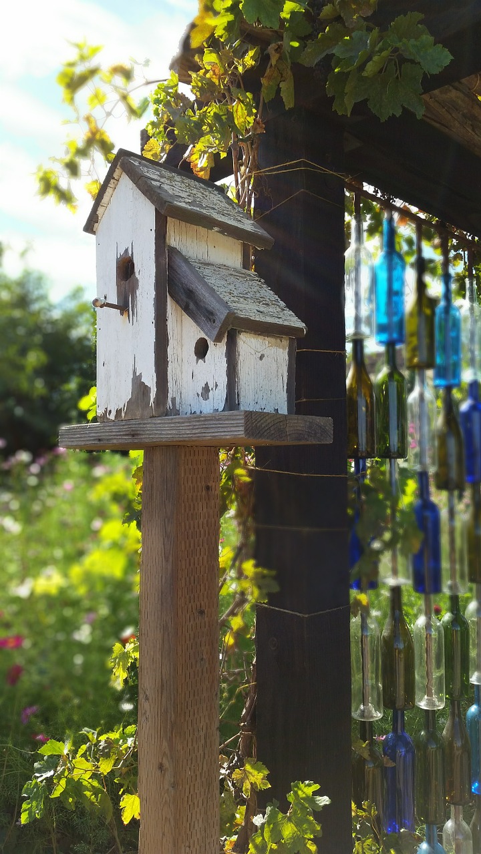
Q: What is the true length of the blue glass bottle at pixel column 389, row 288, not its size in pixels?
A: 0.28 metres
Q: the green glass bottle at pixel column 397, row 658 broader than 0.03 metres
Answer yes or no.
A: yes
Q: What is the Euclidean distance between the blue glass bottle at pixel column 389, row 288 and the green glass bottle at pixel column 397, row 658?
A: 0.82 metres
Q: If you measured the green glass bottle at pixel column 397, row 658 with a tape, what would you get along its longest side?
A: 0.28 metres
